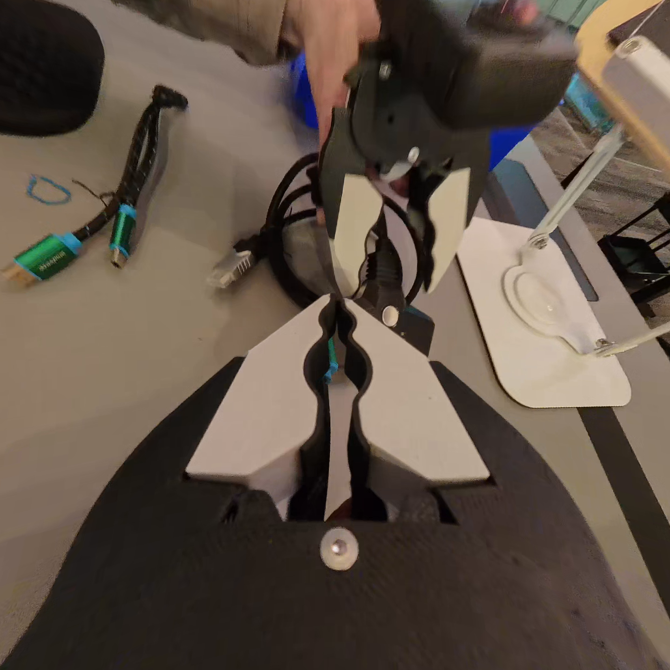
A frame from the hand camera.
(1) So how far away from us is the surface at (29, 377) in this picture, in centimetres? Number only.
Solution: 18.0
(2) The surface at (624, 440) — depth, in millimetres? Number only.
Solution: 292
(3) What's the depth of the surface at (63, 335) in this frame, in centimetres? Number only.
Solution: 19.5
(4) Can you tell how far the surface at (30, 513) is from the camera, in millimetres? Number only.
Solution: 156
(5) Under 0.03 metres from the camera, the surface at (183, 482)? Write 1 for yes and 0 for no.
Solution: 0
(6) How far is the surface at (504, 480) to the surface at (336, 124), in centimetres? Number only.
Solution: 17.8
